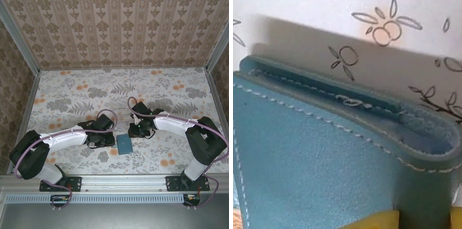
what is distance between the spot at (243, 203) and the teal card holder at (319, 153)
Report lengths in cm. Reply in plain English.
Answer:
~4.7 centimeters
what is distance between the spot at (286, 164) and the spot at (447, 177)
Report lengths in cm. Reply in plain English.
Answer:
~4.8 centimeters
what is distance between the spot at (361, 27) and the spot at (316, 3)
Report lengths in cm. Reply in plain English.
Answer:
~1.5 centimeters
